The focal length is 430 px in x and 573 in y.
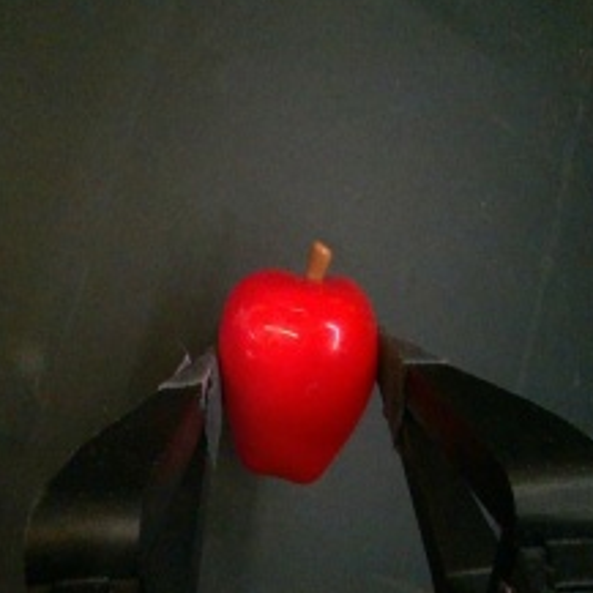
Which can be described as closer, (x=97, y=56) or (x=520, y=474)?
(x=520, y=474)

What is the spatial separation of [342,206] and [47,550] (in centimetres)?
18.8

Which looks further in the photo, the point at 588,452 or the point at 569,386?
the point at 569,386

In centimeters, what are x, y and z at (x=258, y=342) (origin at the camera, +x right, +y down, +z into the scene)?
(-1.1, 1.0, 12.2)

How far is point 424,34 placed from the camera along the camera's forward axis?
0.258m

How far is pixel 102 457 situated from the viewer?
0.080m

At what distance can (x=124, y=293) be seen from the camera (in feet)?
0.643

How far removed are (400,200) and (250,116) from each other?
0.290 ft

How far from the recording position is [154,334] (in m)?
0.197

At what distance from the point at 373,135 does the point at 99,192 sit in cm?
14.4

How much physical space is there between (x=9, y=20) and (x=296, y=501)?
21.9 cm

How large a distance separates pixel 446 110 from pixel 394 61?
0.037 meters

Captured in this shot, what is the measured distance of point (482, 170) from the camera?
257mm

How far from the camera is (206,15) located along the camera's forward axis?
0.735 feet

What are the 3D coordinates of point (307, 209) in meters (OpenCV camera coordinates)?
(0.005, -0.034, 0.225)

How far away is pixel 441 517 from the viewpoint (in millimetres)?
109

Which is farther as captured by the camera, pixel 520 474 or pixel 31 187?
pixel 31 187

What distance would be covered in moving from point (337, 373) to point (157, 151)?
0.136 m

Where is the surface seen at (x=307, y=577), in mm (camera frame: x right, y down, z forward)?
(5, 101, 202)

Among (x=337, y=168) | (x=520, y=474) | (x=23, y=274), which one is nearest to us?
(x=520, y=474)

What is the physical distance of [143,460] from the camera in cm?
8.0

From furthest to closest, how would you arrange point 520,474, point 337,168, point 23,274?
1. point 337,168
2. point 23,274
3. point 520,474

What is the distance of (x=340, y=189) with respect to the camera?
0.231 m
